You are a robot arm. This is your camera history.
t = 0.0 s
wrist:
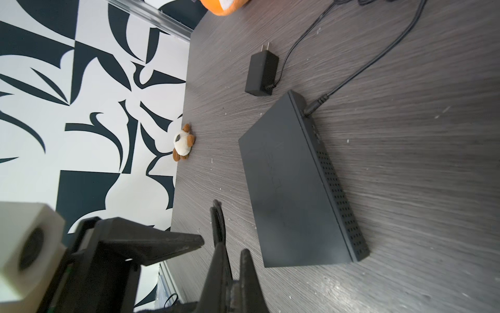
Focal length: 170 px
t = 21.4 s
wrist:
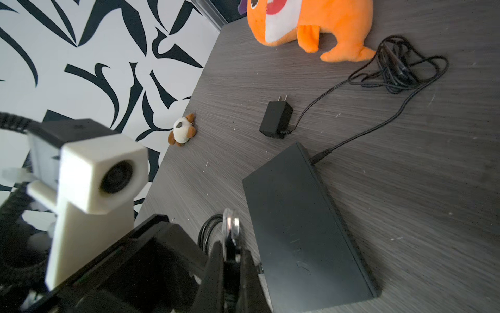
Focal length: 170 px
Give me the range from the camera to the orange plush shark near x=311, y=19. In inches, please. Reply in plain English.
Its depth is about 10.0 inches.

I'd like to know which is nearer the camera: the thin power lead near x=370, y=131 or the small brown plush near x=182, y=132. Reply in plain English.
The thin power lead is in front.

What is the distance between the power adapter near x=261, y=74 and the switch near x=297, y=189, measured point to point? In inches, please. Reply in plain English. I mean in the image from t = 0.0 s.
Close to 5.9 inches.

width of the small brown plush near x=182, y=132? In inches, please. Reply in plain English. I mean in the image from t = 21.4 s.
Somewhere near 2.6 inches.

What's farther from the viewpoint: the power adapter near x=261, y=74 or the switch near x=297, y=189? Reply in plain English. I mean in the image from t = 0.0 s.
The power adapter, by depth.

